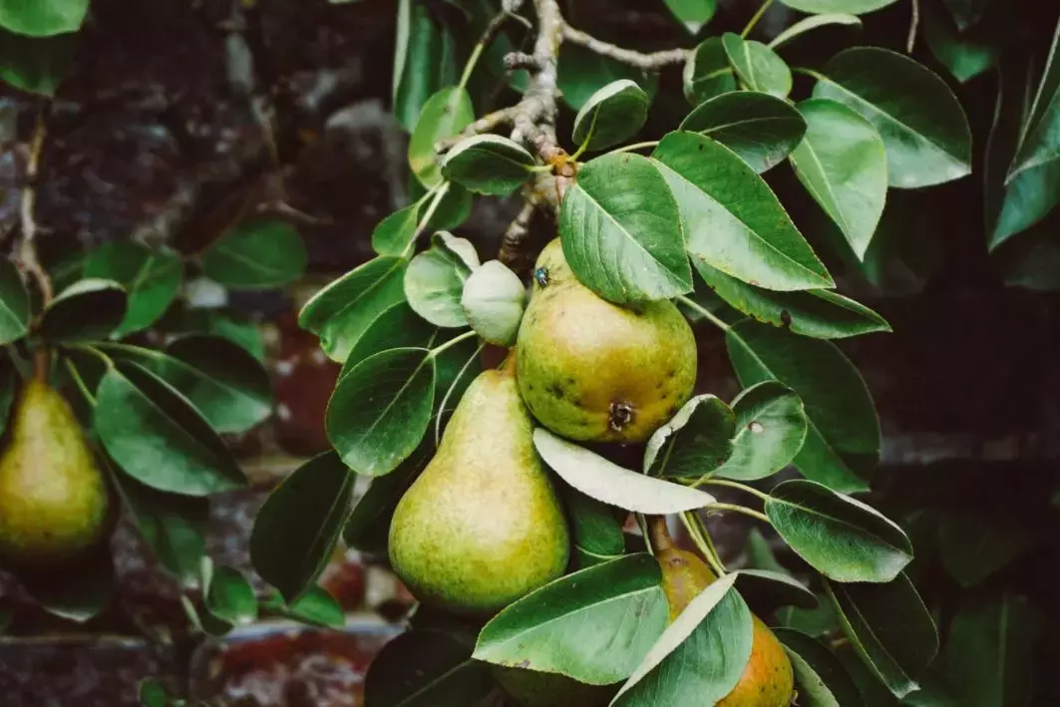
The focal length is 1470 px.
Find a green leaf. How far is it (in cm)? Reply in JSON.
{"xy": [583, 622], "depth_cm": 51.8}
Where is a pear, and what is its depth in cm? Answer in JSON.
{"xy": [481, 508], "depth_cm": 52.8}
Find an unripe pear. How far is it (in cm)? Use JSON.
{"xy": [601, 359], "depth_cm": 50.8}
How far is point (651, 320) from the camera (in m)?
0.521
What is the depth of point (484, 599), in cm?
52.0
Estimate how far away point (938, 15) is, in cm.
70.7
